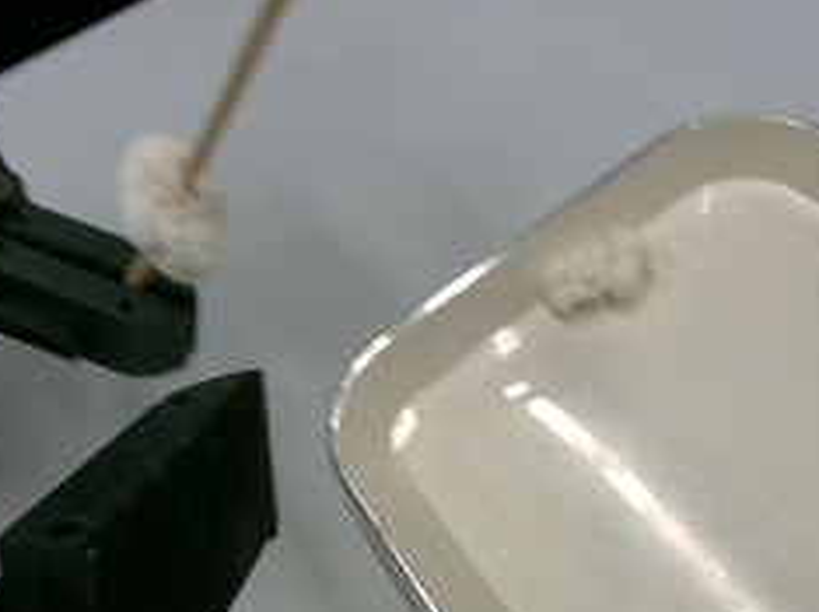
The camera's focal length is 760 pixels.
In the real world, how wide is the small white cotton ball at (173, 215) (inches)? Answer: 0.7
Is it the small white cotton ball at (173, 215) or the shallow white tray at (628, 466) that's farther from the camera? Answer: shallow white tray
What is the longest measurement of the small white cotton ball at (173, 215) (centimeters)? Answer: 2.4
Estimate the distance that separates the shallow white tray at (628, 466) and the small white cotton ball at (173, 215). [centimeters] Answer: 10.6
